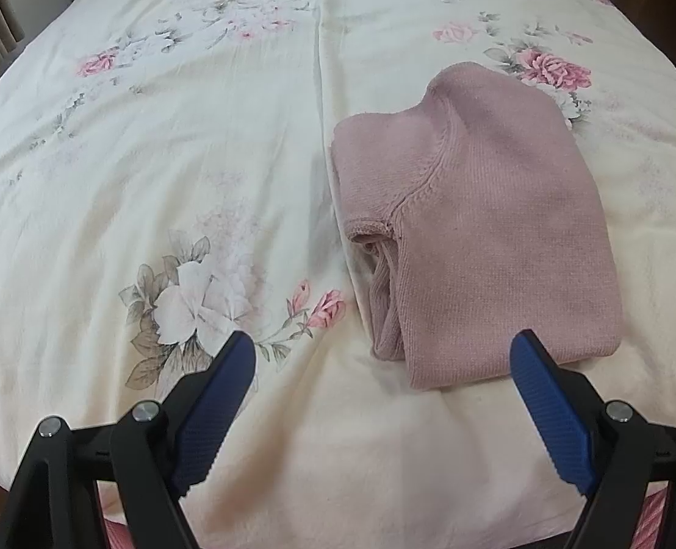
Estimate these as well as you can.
How far from the camera would you say the spot at pixel 656,178 is?
A: 748 mm
B: 498 mm
C: 332 mm
D: 221 mm
Answer:
C: 332 mm
Can you tell me whether the spot at pixel 394,538 or the spot at pixel 499,9 is closer to the camera?
A: the spot at pixel 499,9
B: the spot at pixel 394,538
Answer:
B: the spot at pixel 394,538
Find the distance between the spot at pixel 94,167 and the camera.
A: 1048 mm
B: 393 mm
C: 1712 mm
D: 641 mm
Answer:
B: 393 mm
For this image, determine the depth of the spot at pixel 384,74.
A: 458 mm
B: 918 mm
C: 229 mm
Answer:
A: 458 mm
How far are the spot at pixel 394,538 and the spot at pixel 384,74 from each other?
A: 312 mm
B: 888 mm
C: 1499 mm
D: 527 mm
Answer:
D: 527 mm
Does the spot at pixel 310,352 fall at a range of less than 160 mm from the camera?
A: No
B: Yes
Answer:
A: No
What depth would a depth sensor at the camera report for the spot at pixel 460,386?
A: 260 mm
B: 552 mm
Answer:
A: 260 mm
